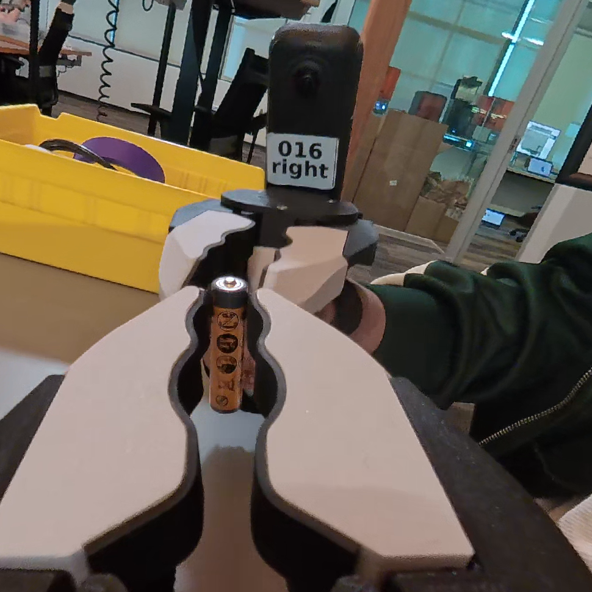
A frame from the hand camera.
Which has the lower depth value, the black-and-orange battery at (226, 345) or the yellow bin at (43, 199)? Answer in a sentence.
Of the black-and-orange battery at (226, 345) and the yellow bin at (43, 199), nearest the camera position is the black-and-orange battery.

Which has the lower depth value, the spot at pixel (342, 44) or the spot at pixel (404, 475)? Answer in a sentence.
Of the spot at pixel (342, 44) and the spot at pixel (404, 475), nearest the camera position is the spot at pixel (404, 475).

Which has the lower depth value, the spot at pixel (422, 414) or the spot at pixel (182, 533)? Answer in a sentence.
Of the spot at pixel (422, 414) and the spot at pixel (182, 533), nearest the camera position is the spot at pixel (182, 533).

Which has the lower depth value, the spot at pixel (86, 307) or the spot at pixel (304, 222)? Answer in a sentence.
Of the spot at pixel (86, 307) and the spot at pixel (304, 222), nearest the camera position is the spot at pixel (304, 222).

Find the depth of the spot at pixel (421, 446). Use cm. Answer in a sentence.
Measured from the camera, the spot at pixel (421, 446) is 8.1 cm away.

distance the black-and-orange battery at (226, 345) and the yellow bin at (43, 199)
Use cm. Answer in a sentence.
The distance separating the black-and-orange battery at (226, 345) and the yellow bin at (43, 199) is roughly 33.0 cm.

